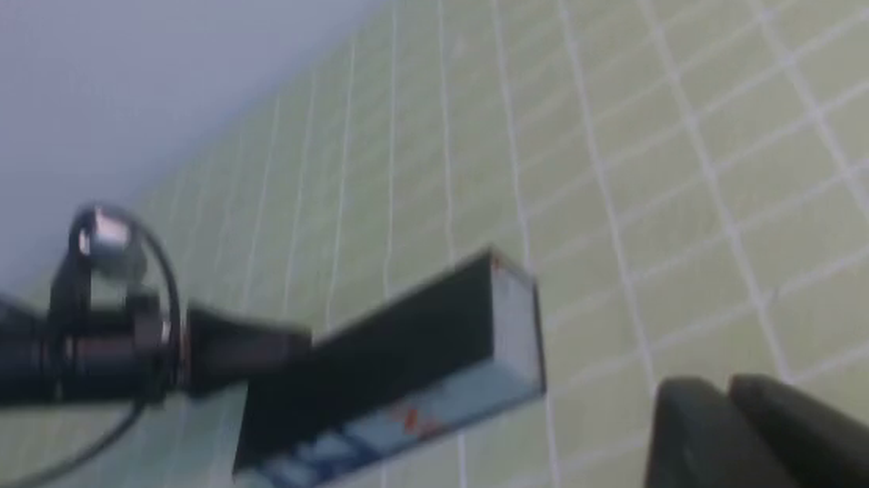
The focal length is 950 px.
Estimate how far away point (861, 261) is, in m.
0.347
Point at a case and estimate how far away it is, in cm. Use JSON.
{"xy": [399, 361], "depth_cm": 44.8}
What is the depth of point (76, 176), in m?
1.009
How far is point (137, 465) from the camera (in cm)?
68.1
